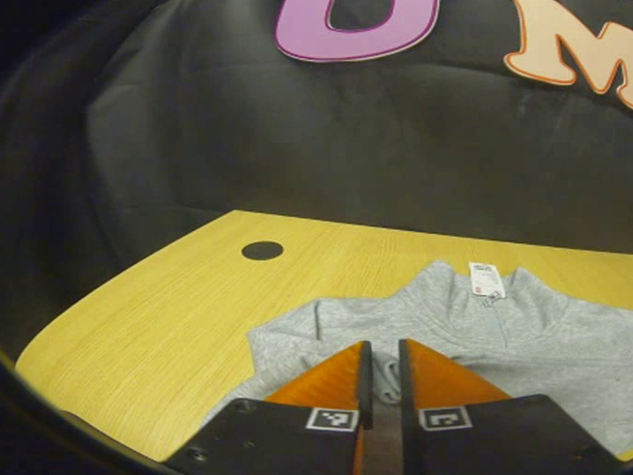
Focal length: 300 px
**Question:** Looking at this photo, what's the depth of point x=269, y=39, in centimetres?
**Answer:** 35.2 centimetres

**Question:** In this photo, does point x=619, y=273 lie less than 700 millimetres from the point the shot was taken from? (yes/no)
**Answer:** yes

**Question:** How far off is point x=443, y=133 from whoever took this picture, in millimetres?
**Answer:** 377 millimetres

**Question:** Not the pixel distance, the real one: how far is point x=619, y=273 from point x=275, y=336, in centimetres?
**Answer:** 54.7 centimetres

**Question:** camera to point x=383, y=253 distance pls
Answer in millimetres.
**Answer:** 404 millimetres

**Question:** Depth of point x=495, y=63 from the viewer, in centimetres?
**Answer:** 29.7 centimetres

